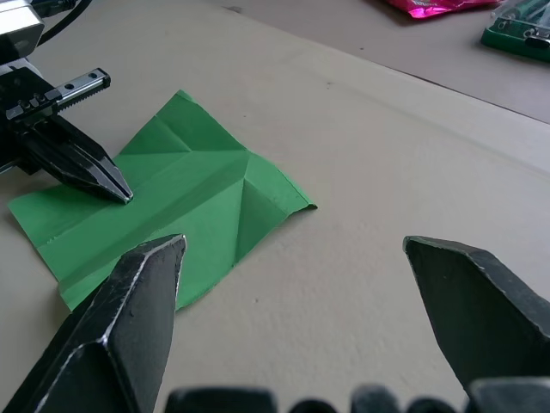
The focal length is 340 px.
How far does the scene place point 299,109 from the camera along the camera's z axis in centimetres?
27.2

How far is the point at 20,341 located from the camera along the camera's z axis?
169 mm

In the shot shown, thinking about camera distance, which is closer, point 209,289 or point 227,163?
point 209,289

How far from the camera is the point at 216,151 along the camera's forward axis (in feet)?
0.812

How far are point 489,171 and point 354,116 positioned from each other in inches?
4.00

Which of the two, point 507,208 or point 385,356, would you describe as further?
point 507,208

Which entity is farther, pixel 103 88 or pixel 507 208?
pixel 103 88

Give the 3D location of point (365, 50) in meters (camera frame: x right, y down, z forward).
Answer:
(0.091, -0.154, 0.331)

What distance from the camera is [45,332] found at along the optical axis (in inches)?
6.74

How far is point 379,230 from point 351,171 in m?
0.049

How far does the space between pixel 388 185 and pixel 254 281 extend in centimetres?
10.4

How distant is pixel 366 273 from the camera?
0.567 ft

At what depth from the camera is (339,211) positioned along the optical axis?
0.200m

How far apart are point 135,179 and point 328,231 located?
0.464 ft

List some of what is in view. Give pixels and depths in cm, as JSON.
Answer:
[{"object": "sheet", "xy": [197, 185], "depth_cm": 22.7}]

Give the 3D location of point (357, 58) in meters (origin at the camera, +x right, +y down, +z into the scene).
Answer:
(0.081, -0.142, 0.322)

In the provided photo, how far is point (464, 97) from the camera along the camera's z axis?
10.60 inches

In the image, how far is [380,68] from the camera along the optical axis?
307 millimetres
